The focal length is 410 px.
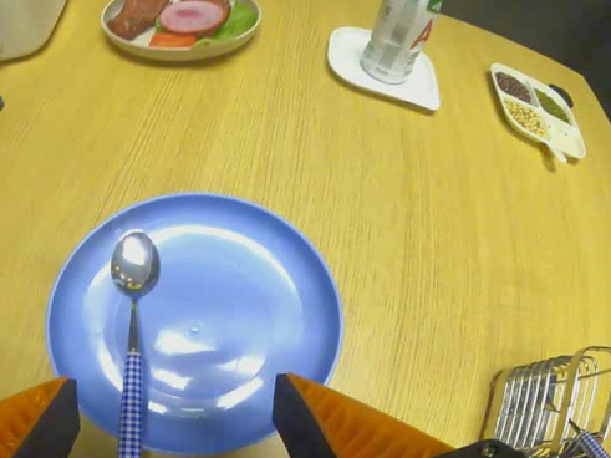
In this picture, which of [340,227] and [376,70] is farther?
[376,70]

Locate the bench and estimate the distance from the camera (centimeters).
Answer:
(398, 233), 35.8 centimeters

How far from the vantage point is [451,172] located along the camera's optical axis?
0.404 m

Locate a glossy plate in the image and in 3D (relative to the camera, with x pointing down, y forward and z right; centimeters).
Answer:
(249, 308), at (6.7, 29.5, -3.9)

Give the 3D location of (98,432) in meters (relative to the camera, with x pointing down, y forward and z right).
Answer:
(0.172, 0.231, -0.136)

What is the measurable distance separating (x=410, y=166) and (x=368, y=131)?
0.192 ft

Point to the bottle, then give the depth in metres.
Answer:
[405, 15], 0.364 metres

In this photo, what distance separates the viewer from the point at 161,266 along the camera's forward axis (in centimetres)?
29.0

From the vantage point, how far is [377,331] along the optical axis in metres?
0.313

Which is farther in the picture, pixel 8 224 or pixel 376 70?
pixel 376 70

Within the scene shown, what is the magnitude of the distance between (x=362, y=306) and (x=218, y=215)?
5.59 inches

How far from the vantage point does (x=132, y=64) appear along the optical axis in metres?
0.406

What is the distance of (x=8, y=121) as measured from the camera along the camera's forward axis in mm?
339

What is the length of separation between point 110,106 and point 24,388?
32.4 cm

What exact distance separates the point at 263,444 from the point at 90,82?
17.46 inches

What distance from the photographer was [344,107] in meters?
0.420

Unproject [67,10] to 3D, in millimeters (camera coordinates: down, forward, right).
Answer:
(-384, 450, -325)

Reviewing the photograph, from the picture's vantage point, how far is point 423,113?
0.440 m

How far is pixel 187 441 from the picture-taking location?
0.731ft

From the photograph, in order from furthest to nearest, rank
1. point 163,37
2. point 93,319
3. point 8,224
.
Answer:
point 163,37, point 8,224, point 93,319
